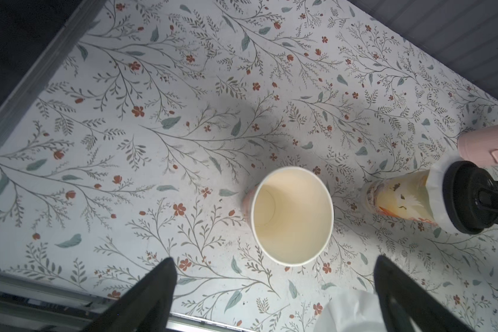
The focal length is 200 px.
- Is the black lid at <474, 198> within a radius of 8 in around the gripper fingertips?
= no
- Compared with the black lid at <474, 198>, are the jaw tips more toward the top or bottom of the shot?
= bottom
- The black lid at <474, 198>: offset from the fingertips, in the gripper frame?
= 9.8 in right; 2.7 in down; 5.2 in forward
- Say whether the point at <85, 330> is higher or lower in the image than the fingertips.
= lower
